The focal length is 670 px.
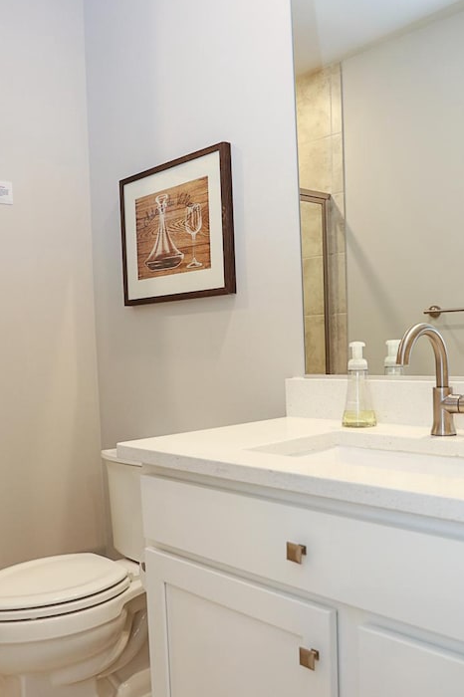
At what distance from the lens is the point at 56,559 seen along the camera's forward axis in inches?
72.0

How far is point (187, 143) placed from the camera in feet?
6.71

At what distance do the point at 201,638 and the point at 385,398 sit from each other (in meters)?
0.66

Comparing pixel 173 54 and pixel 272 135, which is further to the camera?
pixel 173 54

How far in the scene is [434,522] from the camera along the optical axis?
853mm

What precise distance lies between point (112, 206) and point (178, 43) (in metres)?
0.59

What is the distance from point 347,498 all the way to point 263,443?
38cm

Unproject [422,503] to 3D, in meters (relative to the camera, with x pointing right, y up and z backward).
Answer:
(0.24, -0.19, -0.84)

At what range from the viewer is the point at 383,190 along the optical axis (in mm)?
1530

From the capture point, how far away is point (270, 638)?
107cm

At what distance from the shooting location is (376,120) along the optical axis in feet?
5.04

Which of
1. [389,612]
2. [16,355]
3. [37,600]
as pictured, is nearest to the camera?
[389,612]

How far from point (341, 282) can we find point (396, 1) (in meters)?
0.62

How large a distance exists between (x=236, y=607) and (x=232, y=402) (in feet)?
2.84

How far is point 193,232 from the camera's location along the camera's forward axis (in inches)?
78.6

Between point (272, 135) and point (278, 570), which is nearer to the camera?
point (278, 570)

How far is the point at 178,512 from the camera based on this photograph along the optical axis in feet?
3.98

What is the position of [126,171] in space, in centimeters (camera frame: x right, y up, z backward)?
(-36, 60, -230)

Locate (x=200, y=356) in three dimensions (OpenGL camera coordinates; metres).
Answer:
(-0.10, -0.03, -2.03)

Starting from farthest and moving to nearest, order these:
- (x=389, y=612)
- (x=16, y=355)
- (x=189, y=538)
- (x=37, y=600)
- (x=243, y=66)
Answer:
1. (x=16, y=355)
2. (x=243, y=66)
3. (x=37, y=600)
4. (x=189, y=538)
5. (x=389, y=612)

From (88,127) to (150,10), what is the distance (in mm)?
493

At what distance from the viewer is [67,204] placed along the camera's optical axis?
2.43m

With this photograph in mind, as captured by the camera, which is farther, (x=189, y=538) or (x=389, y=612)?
(x=189, y=538)
